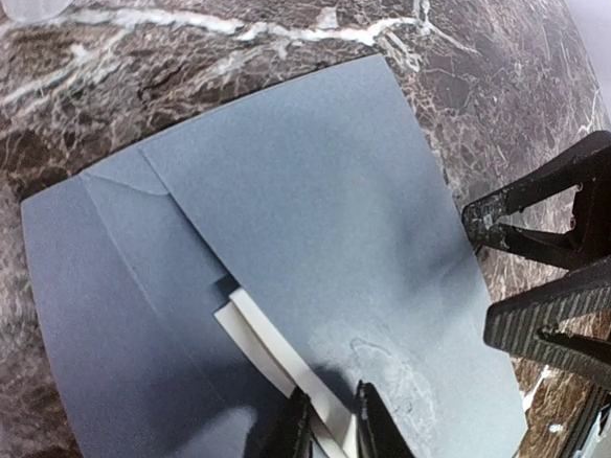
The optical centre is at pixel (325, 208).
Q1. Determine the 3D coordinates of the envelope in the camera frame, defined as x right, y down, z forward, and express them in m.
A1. (-0.006, -0.004, 0.101)

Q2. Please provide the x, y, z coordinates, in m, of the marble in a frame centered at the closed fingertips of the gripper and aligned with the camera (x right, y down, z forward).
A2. (-0.047, -0.101, -0.008)

